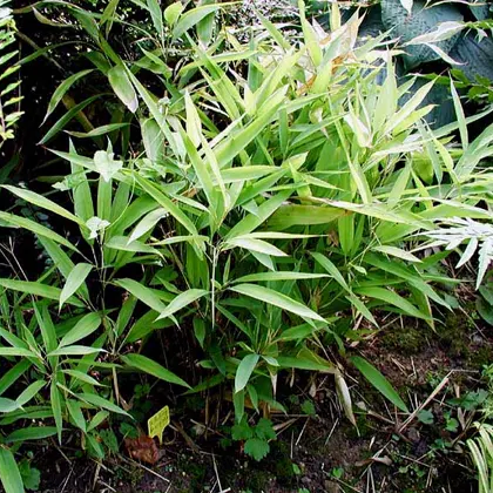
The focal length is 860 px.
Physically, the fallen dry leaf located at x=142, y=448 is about 0.08 metres in length.
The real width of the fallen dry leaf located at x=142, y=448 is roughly 0.05 metres.
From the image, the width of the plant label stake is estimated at 0.04 metres.
